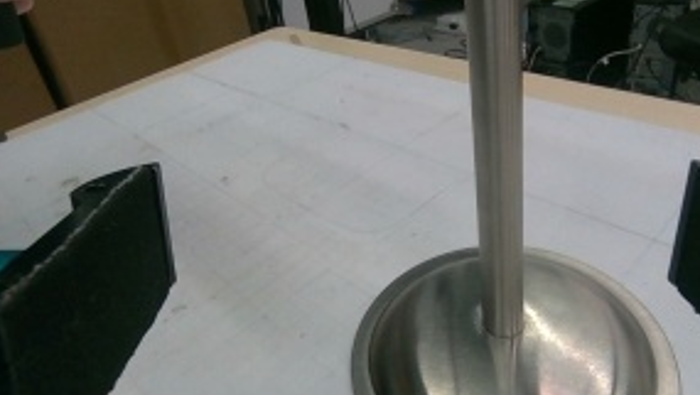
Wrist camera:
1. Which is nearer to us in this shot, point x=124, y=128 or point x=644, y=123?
Point x=644, y=123
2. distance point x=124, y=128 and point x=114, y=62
150.0 cm
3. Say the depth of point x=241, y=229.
38.2 cm
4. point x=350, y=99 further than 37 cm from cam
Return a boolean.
True
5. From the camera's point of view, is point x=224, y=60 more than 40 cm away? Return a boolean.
True
